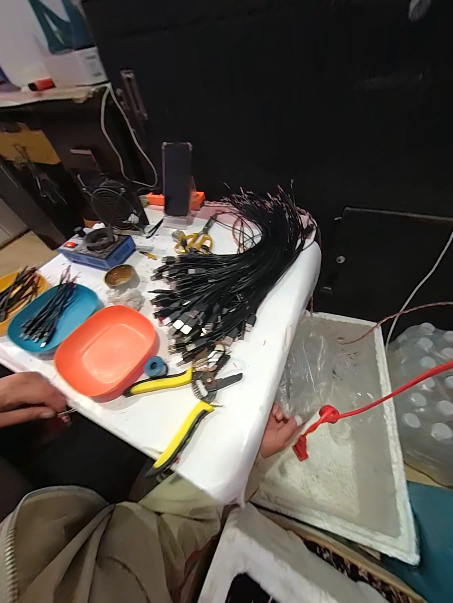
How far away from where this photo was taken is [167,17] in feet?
1.276

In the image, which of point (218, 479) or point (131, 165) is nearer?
point (218, 479)

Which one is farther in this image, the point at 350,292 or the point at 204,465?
the point at 350,292

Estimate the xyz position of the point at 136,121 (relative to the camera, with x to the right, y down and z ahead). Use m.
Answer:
(-0.236, -0.475, 0.550)

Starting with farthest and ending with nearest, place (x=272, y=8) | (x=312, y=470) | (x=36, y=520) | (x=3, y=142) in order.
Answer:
1. (x=3, y=142)
2. (x=312, y=470)
3. (x=272, y=8)
4. (x=36, y=520)

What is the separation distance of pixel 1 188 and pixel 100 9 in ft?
3.607

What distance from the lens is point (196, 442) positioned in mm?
270

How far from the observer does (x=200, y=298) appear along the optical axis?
36.6 cm

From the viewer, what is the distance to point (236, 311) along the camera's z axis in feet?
1.201

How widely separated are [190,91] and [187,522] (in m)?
0.847

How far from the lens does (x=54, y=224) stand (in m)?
1.166

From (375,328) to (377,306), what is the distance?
8.3 cm

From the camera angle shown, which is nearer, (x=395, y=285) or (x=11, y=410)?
(x=11, y=410)

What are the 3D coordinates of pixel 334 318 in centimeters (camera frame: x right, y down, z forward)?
(35.1, 5.5, 68.3)

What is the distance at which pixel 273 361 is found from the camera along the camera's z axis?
1.062 ft

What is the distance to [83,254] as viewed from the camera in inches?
18.45

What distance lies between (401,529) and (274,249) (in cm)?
58.3

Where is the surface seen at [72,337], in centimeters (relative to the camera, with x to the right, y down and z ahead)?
(-25.4, 5.9, 34.4)

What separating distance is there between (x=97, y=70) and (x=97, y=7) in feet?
0.323

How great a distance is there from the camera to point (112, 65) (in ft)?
1.597

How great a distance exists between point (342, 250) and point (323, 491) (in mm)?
684

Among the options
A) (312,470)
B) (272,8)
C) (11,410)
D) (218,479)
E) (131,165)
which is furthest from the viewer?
(131,165)

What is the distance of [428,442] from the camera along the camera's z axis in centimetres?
50.9
